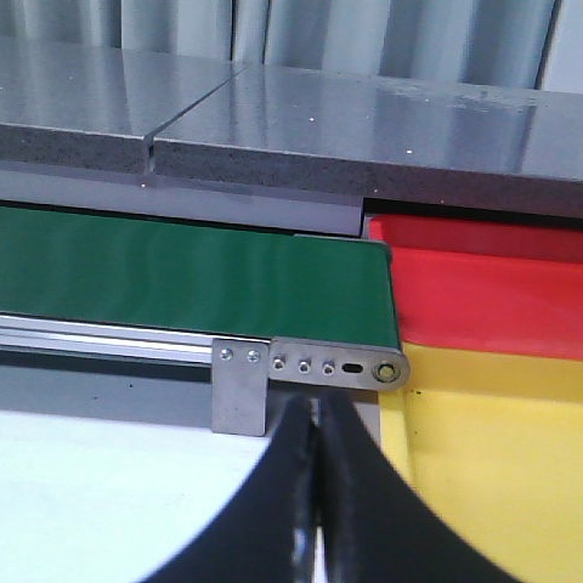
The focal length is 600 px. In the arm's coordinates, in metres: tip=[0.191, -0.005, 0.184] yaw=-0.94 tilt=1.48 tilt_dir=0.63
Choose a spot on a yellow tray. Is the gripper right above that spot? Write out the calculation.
Yellow tray: at (549, 475)
Going straight down, the gripper lands: below the picture
Offset right in the picture ≈ 0.138 m
Offset up in the picture ≈ 0.178 m
Picture right, in the arm's axes = (cos(yaw), sin(yaw)) = (cos(-0.94), sin(-0.94)) = (0.590, -0.808)
Picture up, in the arm's axes = (-sin(yaw), cos(yaw)) = (0.808, 0.590)
Move = offset right × picture right + offset up × picture up = 0.138 × (0.590, -0.808) + 0.178 × (0.808, 0.590) = (0.225, -0.006) m
Target = tip + move = (0.191, -0.005) + (0.225, -0.006) = (0.416, -0.011) m
Length of the move = √(0.225² + (-0.006)²) = 0.225 m
Lined up (within 0.02 m)? 0.225 ≥ 0.02, so no
